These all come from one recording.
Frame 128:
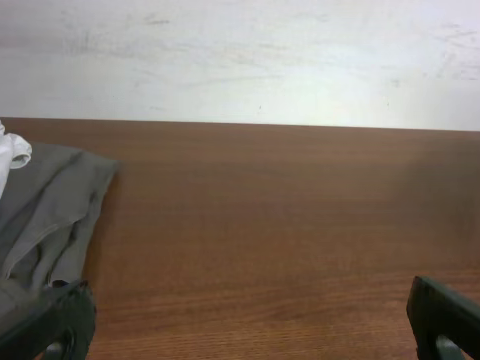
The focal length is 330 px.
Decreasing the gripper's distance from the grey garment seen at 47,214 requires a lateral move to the left.
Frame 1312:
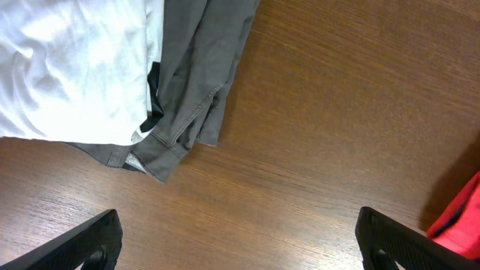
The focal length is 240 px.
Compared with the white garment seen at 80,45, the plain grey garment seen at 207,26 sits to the right in the photo.
